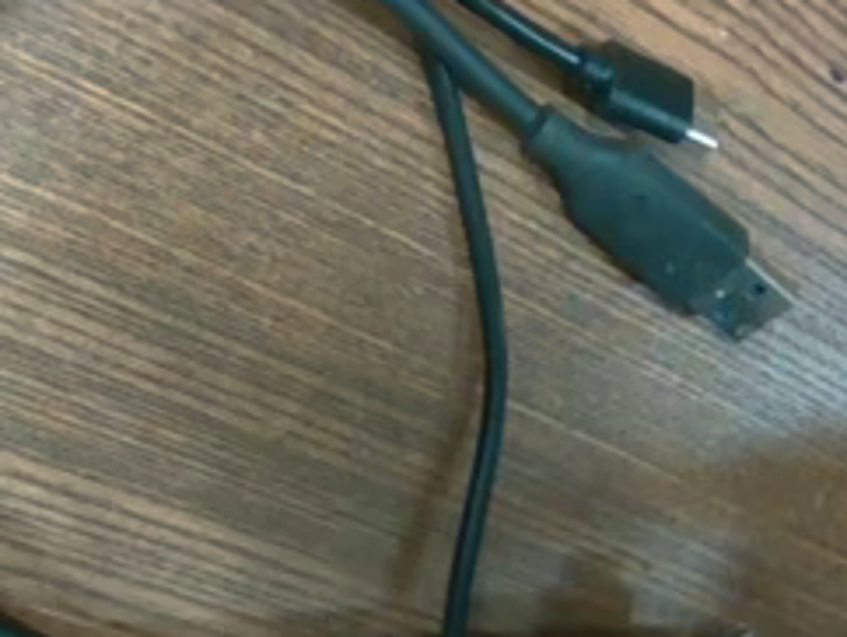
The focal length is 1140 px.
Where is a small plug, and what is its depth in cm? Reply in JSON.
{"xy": [642, 211], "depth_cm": 16.9}
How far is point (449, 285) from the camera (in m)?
0.17
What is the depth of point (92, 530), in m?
0.16
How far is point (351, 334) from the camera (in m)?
0.17
